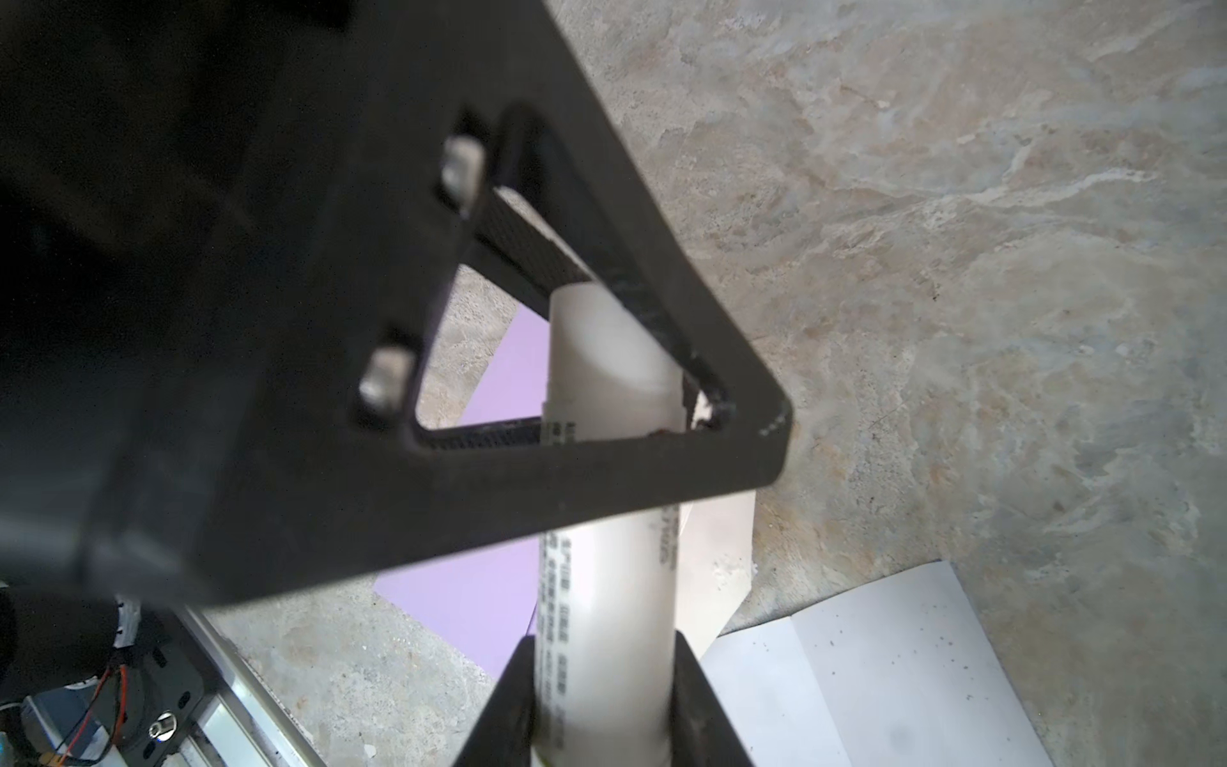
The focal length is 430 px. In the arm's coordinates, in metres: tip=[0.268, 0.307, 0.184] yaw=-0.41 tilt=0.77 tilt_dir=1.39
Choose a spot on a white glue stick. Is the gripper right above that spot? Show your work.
White glue stick: pixel (607, 595)
Going straight down, the gripper lands at: (586, 659)
Gap right in the image: about 0.010 m
Gap up in the image: about 0.015 m
Image right, in the arm's axes = (cos(yaw), sin(yaw)) = (cos(-0.41), sin(-0.41)) = (0.917, -0.399)
Image up, in the arm's axes = (-sin(yaw), cos(yaw)) = (0.399, 0.917)
Move = gap right * image right + gap up * image up = 0.010 * (0.917, -0.399) + 0.015 * (0.399, 0.917) = (0.015, 0.010) m
Goal = tip + move = (0.268, 0.307) + (0.015, 0.010) = (0.283, 0.317) m
Length of the move = sqrt(0.015^2 + 0.010^2) = 0.018 m
Lined up (within 0.02 m)? 0.018 < 0.02, so yes
